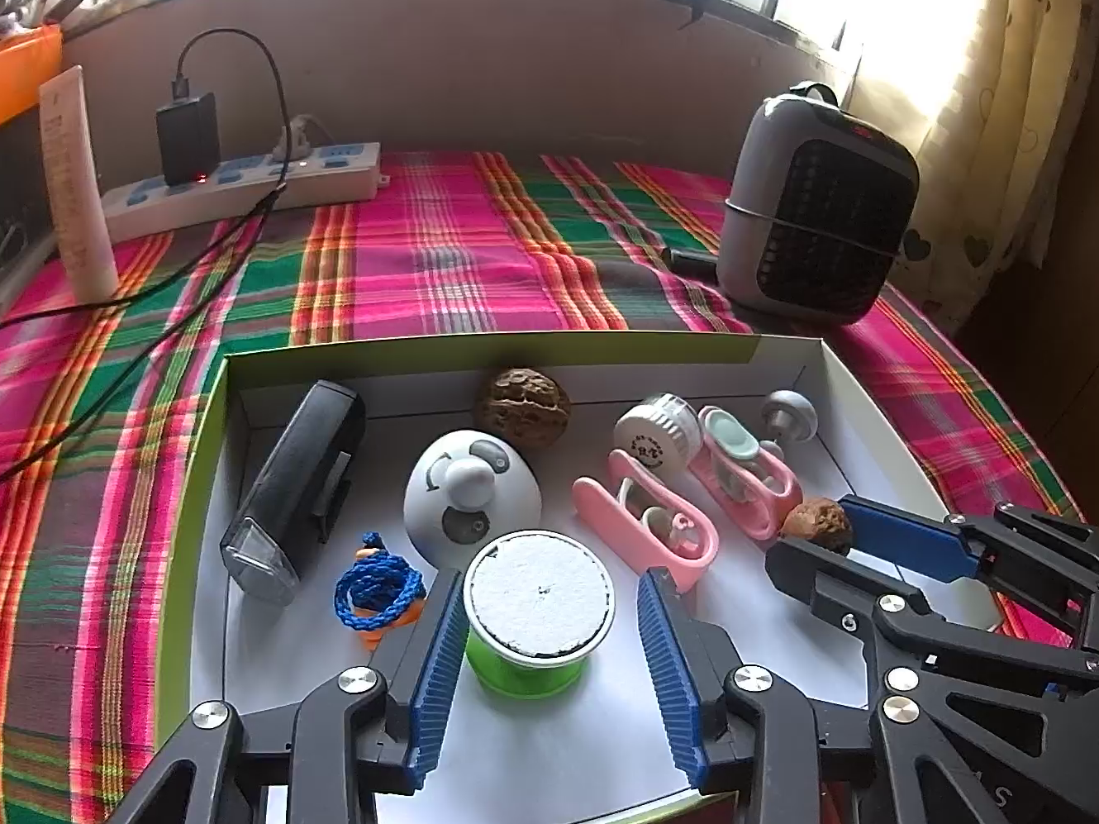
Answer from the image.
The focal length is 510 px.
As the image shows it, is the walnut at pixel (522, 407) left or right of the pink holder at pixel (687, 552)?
Left.

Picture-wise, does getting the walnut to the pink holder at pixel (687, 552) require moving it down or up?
Down.

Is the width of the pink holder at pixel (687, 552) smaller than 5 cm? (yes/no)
Yes.

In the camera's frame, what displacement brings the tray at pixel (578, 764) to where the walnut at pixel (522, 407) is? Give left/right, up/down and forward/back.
Left by 1.6 cm, up by 9.4 cm, forward by 4.6 cm.

